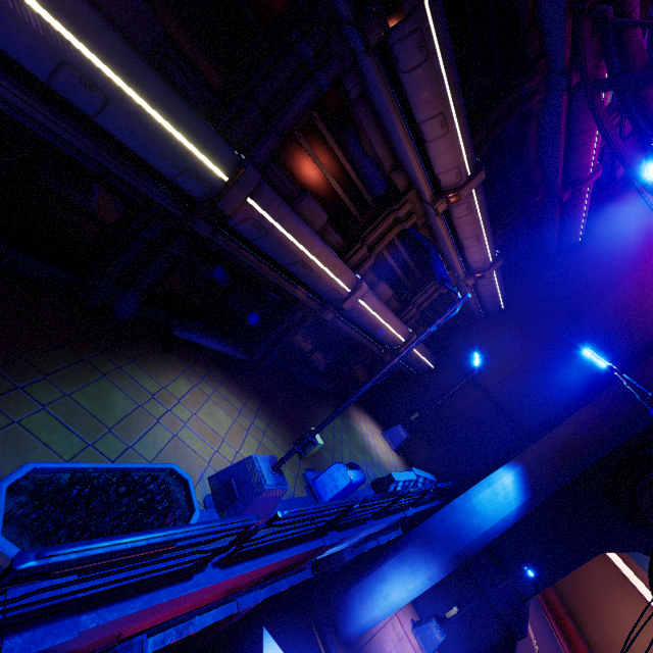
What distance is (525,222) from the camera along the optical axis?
15.0m

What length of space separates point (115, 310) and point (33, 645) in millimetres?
6025

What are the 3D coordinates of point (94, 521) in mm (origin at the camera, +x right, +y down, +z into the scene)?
(-2433, 2048, 3422)

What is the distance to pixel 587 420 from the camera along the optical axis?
39.6 feet

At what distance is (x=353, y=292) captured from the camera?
1007 cm

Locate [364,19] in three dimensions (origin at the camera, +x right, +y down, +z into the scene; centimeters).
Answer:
(66, -528, 562)

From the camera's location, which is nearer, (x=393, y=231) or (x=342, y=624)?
(x=393, y=231)

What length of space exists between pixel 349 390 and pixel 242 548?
12.3m

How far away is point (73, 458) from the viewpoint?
15.6ft

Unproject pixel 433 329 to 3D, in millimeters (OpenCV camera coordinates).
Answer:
(1796, 43, 5500)

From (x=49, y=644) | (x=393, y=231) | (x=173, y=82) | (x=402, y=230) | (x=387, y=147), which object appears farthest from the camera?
(x=402, y=230)

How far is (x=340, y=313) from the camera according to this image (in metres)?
11.3

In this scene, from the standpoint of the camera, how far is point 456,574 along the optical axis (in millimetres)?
15336

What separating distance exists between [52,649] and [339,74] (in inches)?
368

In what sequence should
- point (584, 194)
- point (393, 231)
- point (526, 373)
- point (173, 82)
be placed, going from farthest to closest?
point (526, 373) > point (584, 194) > point (393, 231) > point (173, 82)

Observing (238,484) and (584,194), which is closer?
(238,484)

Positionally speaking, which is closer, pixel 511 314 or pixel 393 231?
pixel 393 231

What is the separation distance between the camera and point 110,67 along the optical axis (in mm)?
4461

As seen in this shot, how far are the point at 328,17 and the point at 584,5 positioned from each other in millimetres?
5669

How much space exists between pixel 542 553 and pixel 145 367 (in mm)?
17767

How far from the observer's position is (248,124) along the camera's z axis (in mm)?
6316

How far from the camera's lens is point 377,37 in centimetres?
585

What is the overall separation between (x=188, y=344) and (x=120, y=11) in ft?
22.5
